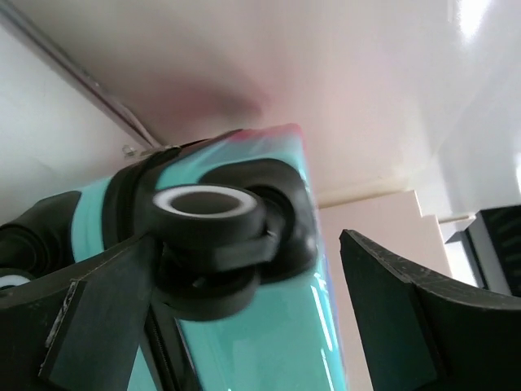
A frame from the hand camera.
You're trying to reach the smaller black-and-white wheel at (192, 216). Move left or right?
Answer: Left
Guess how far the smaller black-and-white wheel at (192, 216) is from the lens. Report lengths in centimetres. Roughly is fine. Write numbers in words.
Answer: Thirteen centimetres
